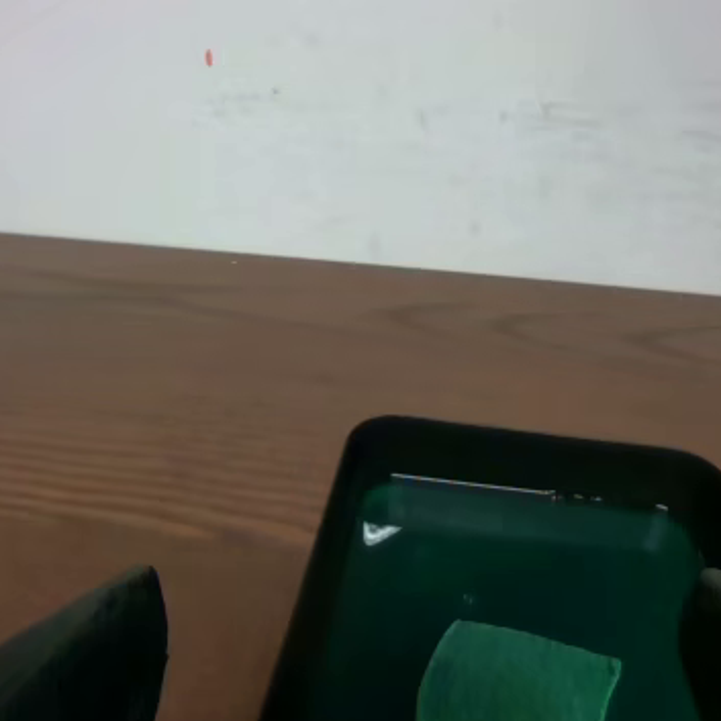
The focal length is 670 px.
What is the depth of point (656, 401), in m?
0.454
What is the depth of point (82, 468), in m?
0.354
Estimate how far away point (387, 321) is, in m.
0.525
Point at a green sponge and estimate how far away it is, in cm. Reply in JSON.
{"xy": [513, 683], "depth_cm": 23.3}
